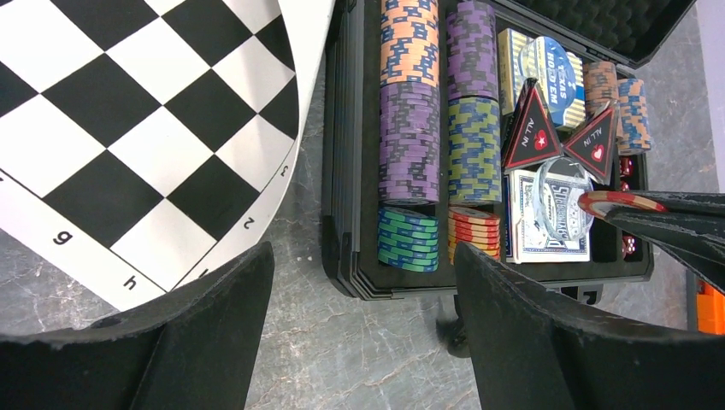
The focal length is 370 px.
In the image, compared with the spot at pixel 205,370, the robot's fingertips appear higher.
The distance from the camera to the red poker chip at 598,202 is 19 cm.
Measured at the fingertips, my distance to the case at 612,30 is 37 cm.
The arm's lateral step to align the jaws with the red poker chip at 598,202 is 12 cm to the right.
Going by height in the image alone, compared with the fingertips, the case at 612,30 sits higher.
